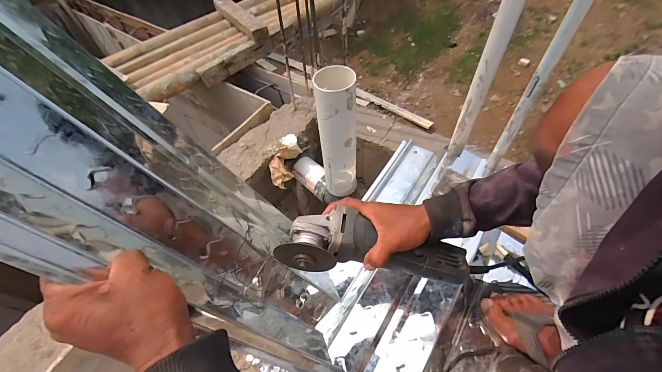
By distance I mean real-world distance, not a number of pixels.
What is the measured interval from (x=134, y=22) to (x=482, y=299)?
5.615ft

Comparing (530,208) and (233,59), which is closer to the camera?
(530,208)

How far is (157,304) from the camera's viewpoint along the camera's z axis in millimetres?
219

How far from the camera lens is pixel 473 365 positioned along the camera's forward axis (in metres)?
0.483

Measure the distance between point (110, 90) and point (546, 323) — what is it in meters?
0.678

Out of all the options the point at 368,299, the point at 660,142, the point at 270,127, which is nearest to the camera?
the point at 660,142

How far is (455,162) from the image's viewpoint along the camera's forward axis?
2.258 ft

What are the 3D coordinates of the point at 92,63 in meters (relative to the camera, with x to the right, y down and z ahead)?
(-0.270, -0.139, 0.333)

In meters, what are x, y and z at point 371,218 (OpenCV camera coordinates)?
(0.056, 0.044, 0.408)

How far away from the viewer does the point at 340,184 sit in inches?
27.41

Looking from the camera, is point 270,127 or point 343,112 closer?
point 343,112

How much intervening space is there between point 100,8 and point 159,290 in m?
1.770

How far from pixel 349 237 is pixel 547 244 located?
0.695 ft

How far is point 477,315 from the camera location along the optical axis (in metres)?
0.525

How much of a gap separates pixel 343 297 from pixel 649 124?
473mm

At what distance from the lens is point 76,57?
321 mm

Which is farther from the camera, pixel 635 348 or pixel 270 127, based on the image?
pixel 270 127

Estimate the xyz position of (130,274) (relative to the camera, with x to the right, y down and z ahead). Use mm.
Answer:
(-152, 68, 223)

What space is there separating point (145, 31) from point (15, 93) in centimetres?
134.4

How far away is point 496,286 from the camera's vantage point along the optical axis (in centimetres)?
53.3

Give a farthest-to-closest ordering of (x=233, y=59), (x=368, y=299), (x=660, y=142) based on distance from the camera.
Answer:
(x=233, y=59) → (x=368, y=299) → (x=660, y=142)

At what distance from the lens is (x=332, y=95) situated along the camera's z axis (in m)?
0.491

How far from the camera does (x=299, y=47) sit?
3.289ft
